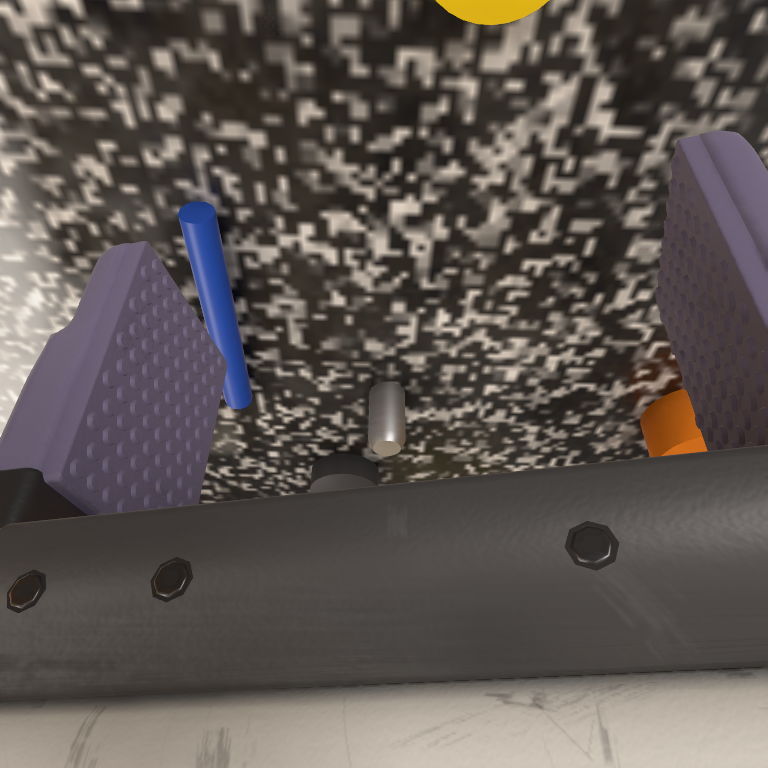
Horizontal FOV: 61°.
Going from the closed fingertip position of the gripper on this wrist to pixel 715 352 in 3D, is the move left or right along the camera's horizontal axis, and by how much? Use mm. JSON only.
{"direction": "right", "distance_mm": 45}

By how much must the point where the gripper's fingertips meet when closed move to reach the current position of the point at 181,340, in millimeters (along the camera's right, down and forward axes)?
(-46, 14, 1)

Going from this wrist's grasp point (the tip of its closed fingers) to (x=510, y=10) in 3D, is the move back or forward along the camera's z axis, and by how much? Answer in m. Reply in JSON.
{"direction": "forward", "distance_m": 0.033}

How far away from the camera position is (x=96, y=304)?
4.47 inches

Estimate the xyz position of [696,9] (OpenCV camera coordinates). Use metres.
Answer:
(0.081, -0.097, 0.169)

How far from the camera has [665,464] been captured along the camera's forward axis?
64 millimetres

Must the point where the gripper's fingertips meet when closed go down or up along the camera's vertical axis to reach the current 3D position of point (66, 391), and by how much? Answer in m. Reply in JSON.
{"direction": "down", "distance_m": 0.024}

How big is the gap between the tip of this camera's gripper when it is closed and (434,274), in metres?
0.113

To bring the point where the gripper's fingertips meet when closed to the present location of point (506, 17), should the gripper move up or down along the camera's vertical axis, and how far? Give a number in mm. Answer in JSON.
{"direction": "up", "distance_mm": 70}

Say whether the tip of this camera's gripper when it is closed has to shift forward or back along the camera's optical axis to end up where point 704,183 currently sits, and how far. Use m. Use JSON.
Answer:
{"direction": "back", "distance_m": 0.032}

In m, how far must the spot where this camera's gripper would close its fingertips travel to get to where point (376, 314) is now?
0.128

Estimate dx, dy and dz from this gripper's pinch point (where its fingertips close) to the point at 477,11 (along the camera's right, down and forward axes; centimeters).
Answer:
(1.8, -7.1, 3.4)

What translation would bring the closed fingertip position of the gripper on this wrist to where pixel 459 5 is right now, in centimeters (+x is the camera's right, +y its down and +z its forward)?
(1.3, -7.2, 3.3)

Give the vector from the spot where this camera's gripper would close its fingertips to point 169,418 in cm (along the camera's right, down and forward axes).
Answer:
(-4.6, 2.9, -0.7)

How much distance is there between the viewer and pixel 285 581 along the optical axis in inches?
2.60

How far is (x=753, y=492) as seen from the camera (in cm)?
6.1

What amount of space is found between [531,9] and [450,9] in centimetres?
2.0

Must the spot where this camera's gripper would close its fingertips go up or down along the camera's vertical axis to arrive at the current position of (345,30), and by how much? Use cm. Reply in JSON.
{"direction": "up", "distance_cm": 7.2}
